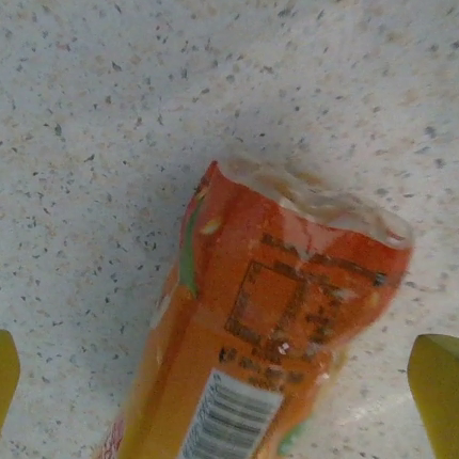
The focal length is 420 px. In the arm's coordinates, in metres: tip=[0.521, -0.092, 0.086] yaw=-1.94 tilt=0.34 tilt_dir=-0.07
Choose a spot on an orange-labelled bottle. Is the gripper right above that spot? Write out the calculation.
Orange-labelled bottle: at (280, 320)
Where the gripper would land: (214, 334)
Offset right in the picture ≈ 0.015 m
Offset up in the picture ≈ 0.005 m
Picture right, in the arm's axes = (cos(yaw), sin(yaw)) = (cos(-1.94), sin(-1.94)) = (-0.361, -0.933)
Picture up, in the arm's axes = (-sin(yaw), cos(yaw)) = (0.933, -0.361)
Move = offset right × picture right + offset up × picture up = 0.015 × (-0.361, -0.933) + 0.005 × (0.933, -0.361) = (-0.001, -0.016) m
New position = tip + move = (0.521, -0.092) + (-0.001, -0.016) = (0.520, -0.108) m
Length of the move = √((-0.001)² + (-0.016)²) = 0.016 m
Lined up (within 0.02 m)? 0.016 < 0.02, so yes
